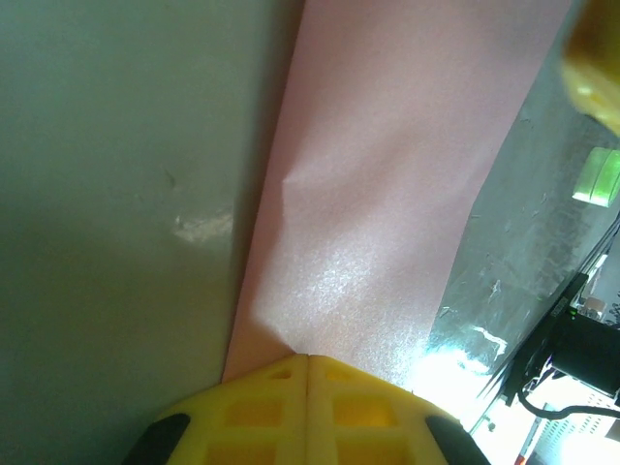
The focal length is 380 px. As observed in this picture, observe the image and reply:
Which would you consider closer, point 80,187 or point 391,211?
point 80,187

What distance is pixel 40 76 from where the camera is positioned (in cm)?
3.9

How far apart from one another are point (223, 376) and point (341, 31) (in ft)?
0.223

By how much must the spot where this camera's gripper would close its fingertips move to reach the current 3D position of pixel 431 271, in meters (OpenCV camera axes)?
(0.043, -0.022, 0.037)

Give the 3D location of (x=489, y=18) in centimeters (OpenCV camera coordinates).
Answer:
(4.8, -5.6, 9.8)

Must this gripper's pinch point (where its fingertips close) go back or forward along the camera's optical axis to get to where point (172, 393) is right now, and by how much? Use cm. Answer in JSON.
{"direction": "back", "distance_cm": 2.6}

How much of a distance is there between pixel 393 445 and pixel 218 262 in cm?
4.1

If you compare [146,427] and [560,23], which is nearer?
[146,427]

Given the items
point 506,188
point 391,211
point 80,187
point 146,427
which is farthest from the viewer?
point 506,188

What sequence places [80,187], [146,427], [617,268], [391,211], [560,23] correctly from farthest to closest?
[617,268] > [560,23] > [391,211] > [146,427] > [80,187]

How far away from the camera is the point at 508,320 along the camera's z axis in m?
0.250

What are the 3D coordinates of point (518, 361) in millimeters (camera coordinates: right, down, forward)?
(191, 112, 336)

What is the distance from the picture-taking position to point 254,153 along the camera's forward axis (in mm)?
62

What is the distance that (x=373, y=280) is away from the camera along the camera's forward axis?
0.105 metres

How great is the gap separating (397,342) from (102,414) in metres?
0.097

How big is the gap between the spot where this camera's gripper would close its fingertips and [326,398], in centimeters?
2.4

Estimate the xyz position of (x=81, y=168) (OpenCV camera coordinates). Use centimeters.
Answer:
(-2.7, -0.8, 4.5)

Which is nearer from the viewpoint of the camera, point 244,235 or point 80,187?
point 80,187

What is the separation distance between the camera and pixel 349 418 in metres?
0.074

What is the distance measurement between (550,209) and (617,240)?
0.517 metres

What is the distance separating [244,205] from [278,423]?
0.135 feet

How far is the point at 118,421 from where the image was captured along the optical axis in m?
0.062

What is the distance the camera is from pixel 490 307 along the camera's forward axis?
0.672 ft

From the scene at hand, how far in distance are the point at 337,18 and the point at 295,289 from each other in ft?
0.171

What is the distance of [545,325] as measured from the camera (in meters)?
0.363

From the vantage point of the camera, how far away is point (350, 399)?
0.237 ft

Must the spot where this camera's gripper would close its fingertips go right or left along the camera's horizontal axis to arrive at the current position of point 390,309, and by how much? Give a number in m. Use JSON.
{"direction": "right", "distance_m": 0.026}
